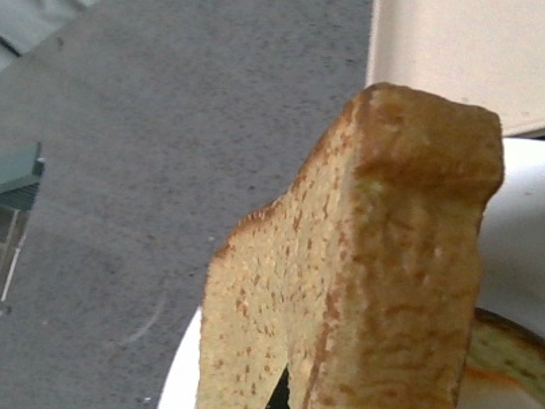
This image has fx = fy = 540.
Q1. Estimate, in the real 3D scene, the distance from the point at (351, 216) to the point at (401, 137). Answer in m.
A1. 0.011 meters

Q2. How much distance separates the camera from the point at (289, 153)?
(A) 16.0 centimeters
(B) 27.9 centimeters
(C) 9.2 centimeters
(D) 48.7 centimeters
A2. (B) 27.9 centimeters

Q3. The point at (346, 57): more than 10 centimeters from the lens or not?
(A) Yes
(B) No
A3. (A) Yes

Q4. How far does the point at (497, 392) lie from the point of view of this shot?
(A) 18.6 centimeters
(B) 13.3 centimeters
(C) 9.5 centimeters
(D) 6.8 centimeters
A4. (B) 13.3 centimeters

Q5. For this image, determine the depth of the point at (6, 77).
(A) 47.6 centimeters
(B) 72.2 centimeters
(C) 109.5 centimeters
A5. (B) 72.2 centimeters

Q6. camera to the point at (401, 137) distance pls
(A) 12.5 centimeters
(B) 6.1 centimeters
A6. (B) 6.1 centimeters

